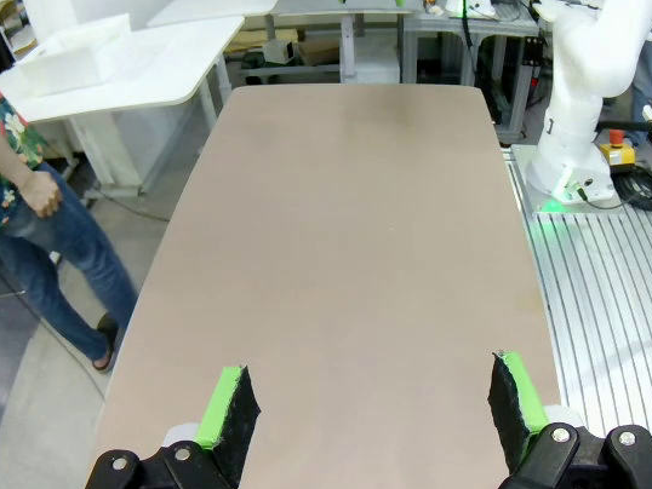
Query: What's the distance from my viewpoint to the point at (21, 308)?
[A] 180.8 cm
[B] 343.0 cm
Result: A
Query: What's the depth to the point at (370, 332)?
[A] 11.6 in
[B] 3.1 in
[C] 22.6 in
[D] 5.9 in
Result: C
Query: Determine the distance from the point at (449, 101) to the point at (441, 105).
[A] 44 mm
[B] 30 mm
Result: B
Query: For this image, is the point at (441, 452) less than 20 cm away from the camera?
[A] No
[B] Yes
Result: A
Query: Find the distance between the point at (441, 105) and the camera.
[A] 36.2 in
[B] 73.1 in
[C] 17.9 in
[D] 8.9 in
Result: A
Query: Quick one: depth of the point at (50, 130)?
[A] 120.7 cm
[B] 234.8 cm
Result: B
